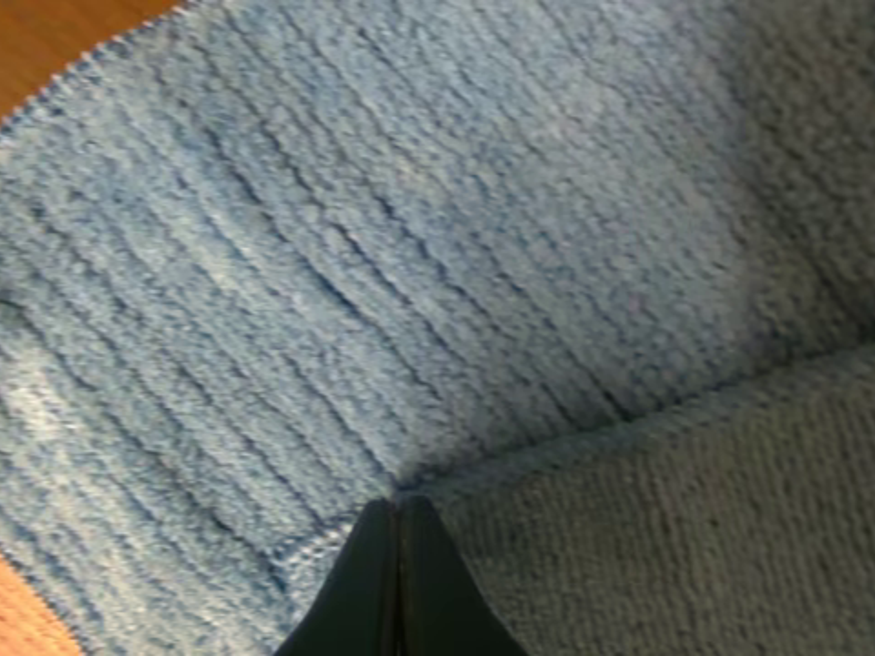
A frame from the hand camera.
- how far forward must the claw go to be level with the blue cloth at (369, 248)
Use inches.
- 0.9 in
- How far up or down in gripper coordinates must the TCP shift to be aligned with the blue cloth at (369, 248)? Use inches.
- up by 1.7 in
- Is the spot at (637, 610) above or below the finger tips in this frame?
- below
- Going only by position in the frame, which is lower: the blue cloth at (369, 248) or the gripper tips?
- the gripper tips
